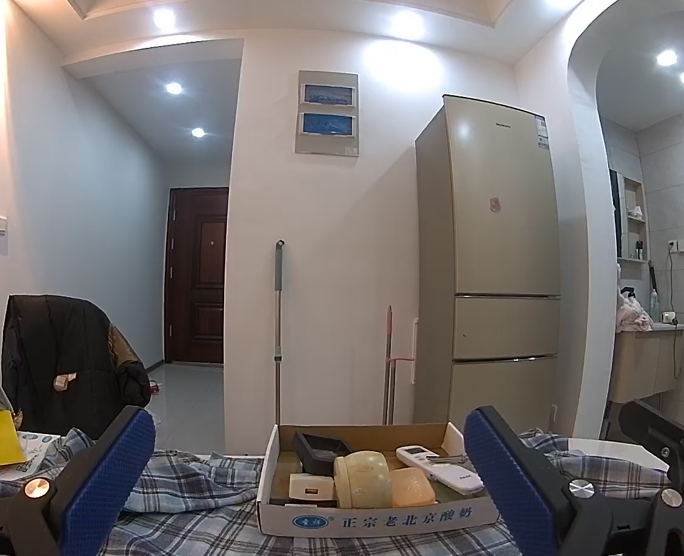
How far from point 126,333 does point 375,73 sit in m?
3.037

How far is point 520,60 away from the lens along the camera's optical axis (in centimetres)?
190.8

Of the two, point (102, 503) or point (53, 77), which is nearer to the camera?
point (102, 503)

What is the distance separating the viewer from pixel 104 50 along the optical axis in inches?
65.59

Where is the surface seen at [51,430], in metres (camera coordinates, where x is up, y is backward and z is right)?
(-0.575, -1.018, -1.108)

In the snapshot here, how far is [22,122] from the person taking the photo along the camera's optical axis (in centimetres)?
136.5

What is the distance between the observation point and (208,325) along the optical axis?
417.5 cm

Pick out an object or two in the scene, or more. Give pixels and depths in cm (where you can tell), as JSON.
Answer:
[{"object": "yellow-orange block", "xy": [413, 487], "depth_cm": 30.7}, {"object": "shallow cardboard box", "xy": [374, 518], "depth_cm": 27.9}, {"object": "black tray", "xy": [318, 448]}, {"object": "pale green round container", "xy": [362, 478], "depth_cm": 29.5}, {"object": "white remote", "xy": [439, 467], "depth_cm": 37.2}]

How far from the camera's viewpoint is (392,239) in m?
1.826

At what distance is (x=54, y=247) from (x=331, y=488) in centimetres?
244.8

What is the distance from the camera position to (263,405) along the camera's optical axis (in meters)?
1.702

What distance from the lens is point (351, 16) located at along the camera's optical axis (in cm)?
172.5

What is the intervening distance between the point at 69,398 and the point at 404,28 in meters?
2.484

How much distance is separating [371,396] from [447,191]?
102.2cm

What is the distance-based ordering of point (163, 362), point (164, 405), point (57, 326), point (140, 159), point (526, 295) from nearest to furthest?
point (57, 326), point (526, 295), point (164, 405), point (140, 159), point (163, 362)

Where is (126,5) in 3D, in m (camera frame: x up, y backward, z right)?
(1.551, -1.391, -1.141)

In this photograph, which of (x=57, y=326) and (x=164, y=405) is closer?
(x=57, y=326)

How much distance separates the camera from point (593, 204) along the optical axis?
152.6cm
